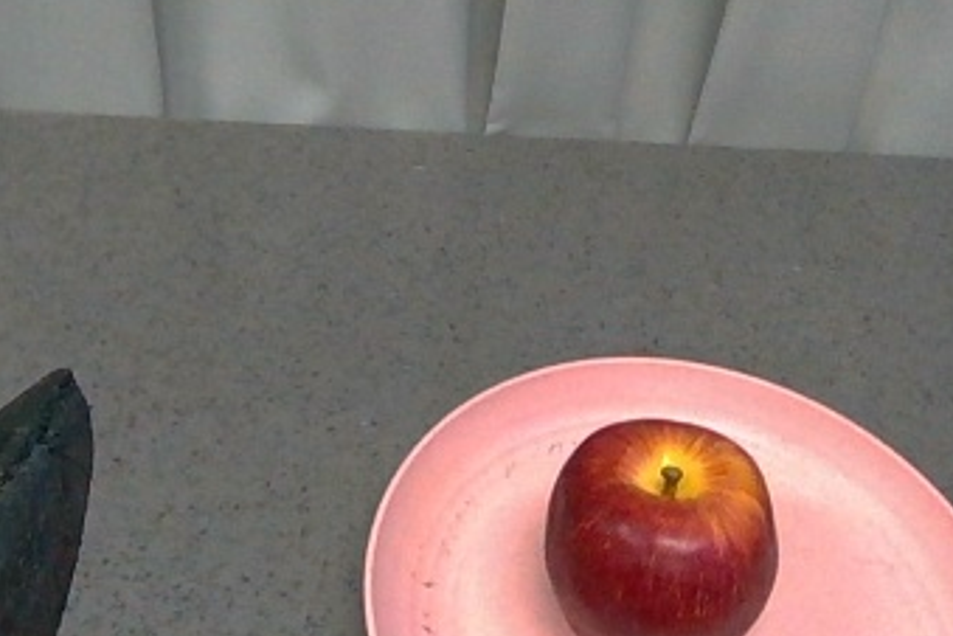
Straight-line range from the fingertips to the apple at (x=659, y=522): 269 millimetres.
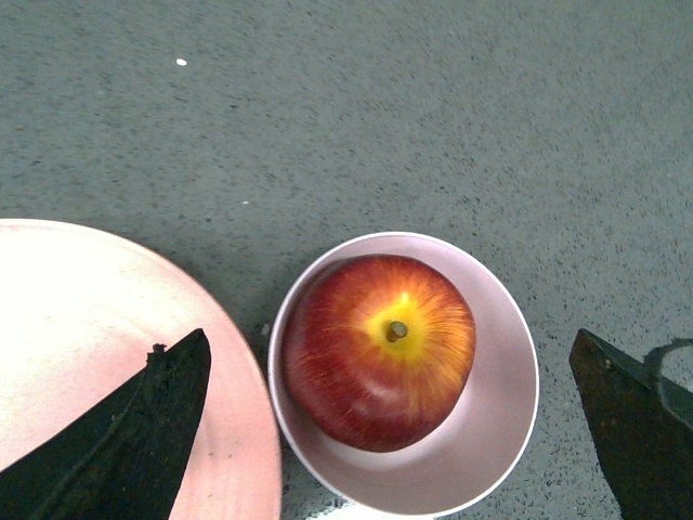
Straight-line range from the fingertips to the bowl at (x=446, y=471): 120 millimetres.
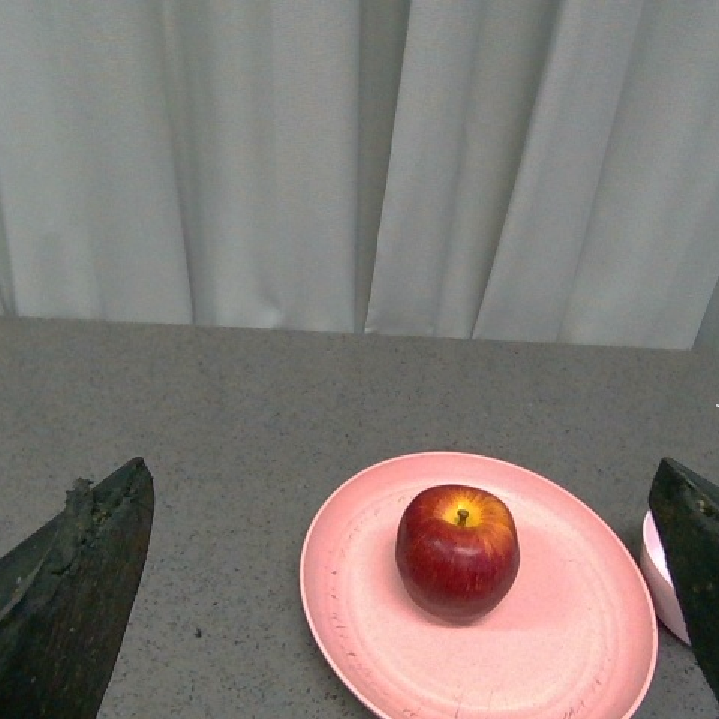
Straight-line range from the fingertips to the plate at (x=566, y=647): 343 millimetres.
